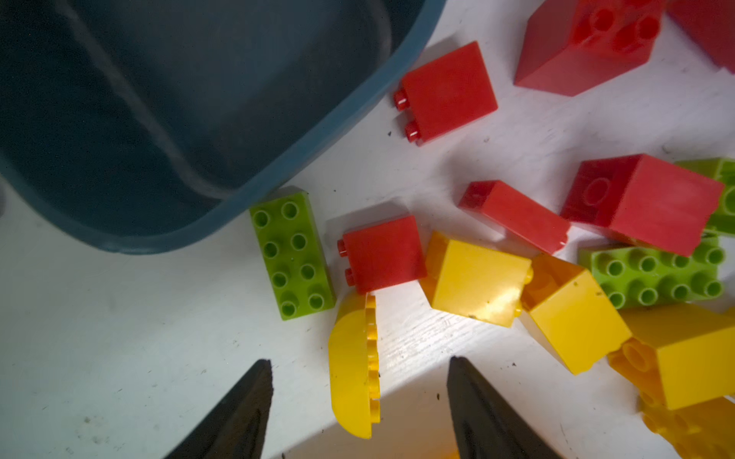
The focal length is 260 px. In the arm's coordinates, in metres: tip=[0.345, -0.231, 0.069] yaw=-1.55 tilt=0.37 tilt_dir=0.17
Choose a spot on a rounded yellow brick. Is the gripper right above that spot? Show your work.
Rounded yellow brick: pixel (352, 369)
Where the gripper would land: (366, 334)
Error right in the image ≈ -0.006 m
Error up in the image ≈ -0.016 m
Image right, in the arm's axes = (cos(yaw), sin(yaw)) = (cos(-1.55), sin(-1.55)) = (0.021, -1.000)
Image up, in the arm's axes = (-sin(yaw), cos(yaw)) = (1.000, 0.021)
Move = error right × image right + error up × image up = -0.006 × (0.021, -1.000) + (-0.016) × (1.000, 0.021) = (-0.016, 0.006) m
Goal = tip + move = (0.345, -0.231) + (-0.016, 0.006) = (0.329, -0.225) m
Length of the move = √((-0.016)² + 0.006²) = 0.017 m
Lined up (within 0.02 m)? 0.017 < 0.02, so yes
